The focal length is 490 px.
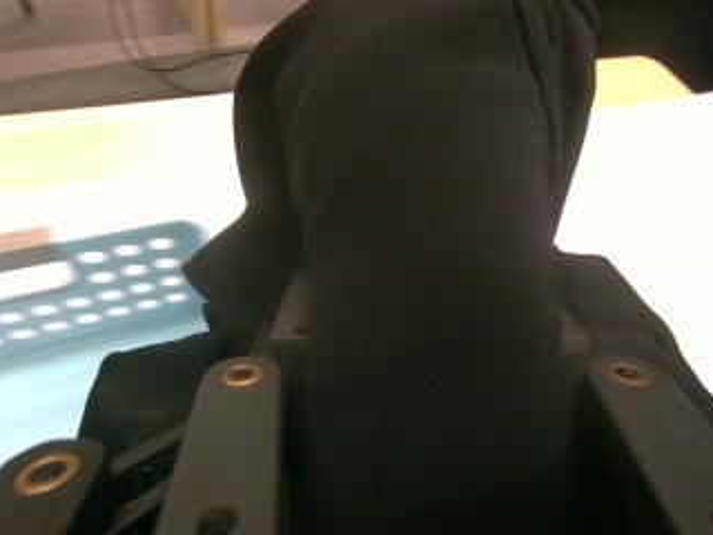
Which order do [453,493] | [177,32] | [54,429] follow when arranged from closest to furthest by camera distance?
[453,493] < [54,429] < [177,32]

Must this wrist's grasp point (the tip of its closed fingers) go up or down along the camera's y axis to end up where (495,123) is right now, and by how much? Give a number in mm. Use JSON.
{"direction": "up", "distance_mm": 32}

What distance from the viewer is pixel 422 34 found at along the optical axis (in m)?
0.088

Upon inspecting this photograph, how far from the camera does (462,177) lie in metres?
0.077

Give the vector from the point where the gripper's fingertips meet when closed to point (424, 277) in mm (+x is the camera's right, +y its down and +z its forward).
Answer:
(0, -6, -40)

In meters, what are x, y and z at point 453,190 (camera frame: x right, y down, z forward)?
(0.015, -0.012, 0.077)

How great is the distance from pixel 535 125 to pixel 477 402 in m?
0.049

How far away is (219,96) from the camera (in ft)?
1.374

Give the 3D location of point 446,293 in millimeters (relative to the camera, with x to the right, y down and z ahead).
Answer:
(14, 4, 72)

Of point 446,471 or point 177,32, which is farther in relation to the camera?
point 177,32

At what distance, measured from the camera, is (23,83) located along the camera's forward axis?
128.5cm

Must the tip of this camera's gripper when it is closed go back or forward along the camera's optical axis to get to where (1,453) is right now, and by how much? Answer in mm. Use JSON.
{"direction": "forward", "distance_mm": 115}

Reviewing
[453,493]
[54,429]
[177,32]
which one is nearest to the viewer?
[453,493]

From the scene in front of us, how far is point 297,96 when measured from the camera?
9.9cm

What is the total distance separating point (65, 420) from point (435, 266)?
24.2 centimetres

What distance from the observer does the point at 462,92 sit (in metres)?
0.082

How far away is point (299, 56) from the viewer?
0.333 feet

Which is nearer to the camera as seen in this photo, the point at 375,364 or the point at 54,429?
the point at 375,364

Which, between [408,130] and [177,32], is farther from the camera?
[177,32]

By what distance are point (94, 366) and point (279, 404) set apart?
231 millimetres

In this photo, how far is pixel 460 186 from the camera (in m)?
0.077

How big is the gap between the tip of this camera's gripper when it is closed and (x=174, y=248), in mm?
157

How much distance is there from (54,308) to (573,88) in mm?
241

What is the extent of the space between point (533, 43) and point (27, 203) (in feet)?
1.066

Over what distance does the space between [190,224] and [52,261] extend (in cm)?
6.1

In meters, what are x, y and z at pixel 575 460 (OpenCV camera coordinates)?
(0.031, 0.027, 0.068)

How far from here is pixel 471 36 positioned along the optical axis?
87mm
